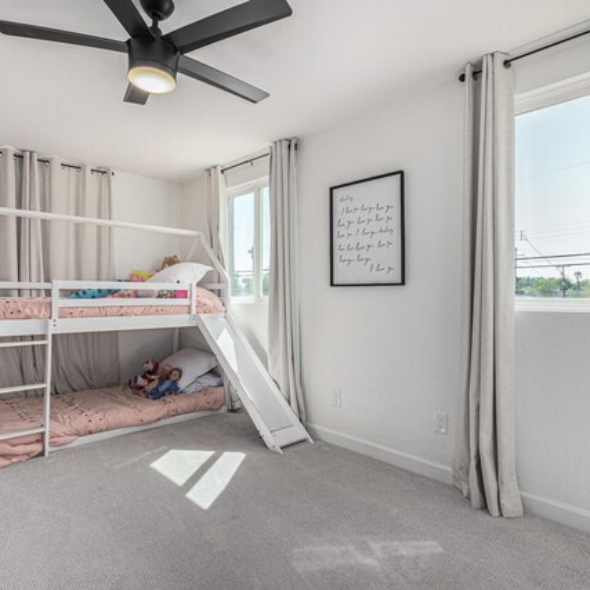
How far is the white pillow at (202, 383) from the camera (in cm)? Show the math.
Edge pixels: (181, 390), (223, 381)
True size: about 39.5 cm
Apparent size = sqrt((223 - 181)^2 + (390 - 381)^2) = 43 px
Focal length: about 430 px
Depth = focal length * true size / apparent size = 430 * 39.5 / 43 = 395.0 cm
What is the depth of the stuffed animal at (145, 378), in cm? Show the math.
Edge pixels: (159, 363), (135, 392)
True size: about 34.3 cm
Apparent size = sqrt((159 - 135)^2 + (392 - 363)^2) = 38 px
Depth = focal length * true size / apparent size = 430 * 34.3 / 38 = 388.1 cm
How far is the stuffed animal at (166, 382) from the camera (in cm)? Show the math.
Edge pixels: (148, 397), (181, 370)
True size: about 37.1 cm
Apparent size = sqrt((181 - 148)^2 + (397 - 370)^2) = 43 px
Depth = focal length * true size / apparent size = 430 * 37.1 / 43 = 371.0 cm
